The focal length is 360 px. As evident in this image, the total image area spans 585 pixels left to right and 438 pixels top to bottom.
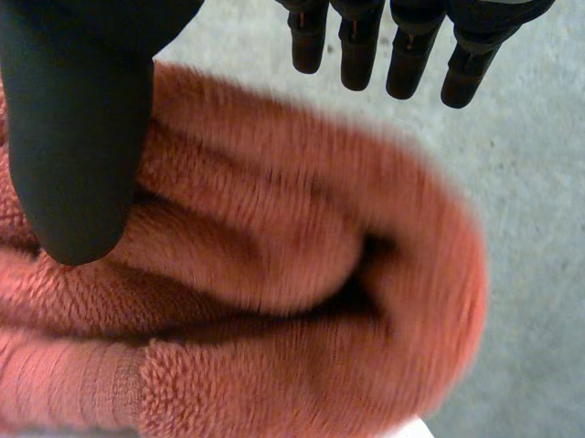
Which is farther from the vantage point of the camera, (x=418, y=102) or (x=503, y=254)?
(x=503, y=254)

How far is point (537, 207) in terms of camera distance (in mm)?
581

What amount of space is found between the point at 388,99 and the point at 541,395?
0.681 metres

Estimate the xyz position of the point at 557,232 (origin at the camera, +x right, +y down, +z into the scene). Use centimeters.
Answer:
(45.2, 2.7, 60.2)

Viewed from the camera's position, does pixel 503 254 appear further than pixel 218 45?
Yes

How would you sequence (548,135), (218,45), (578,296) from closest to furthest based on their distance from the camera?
1. (218,45)
2. (548,135)
3. (578,296)

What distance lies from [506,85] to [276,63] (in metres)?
0.334

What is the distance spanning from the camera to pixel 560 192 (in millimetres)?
580

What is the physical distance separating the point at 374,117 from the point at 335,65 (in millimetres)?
88

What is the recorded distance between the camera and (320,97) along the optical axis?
0.480 metres

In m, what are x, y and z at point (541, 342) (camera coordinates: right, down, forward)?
(0.476, 0.239, 0.673)

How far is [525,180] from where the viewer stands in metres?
0.563

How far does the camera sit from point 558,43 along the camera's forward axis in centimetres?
50.7

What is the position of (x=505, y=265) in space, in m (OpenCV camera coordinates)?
(0.365, 0.083, 0.606)

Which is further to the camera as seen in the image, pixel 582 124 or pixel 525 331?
pixel 525 331

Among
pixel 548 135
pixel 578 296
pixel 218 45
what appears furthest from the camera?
pixel 578 296

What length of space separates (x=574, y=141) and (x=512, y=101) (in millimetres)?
134

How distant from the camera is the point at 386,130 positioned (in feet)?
1.662

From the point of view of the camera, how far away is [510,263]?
60.6cm

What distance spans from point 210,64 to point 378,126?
239mm

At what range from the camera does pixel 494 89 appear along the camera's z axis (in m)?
0.513

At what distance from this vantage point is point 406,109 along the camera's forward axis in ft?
1.648

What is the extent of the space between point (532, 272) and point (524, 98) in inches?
11.74
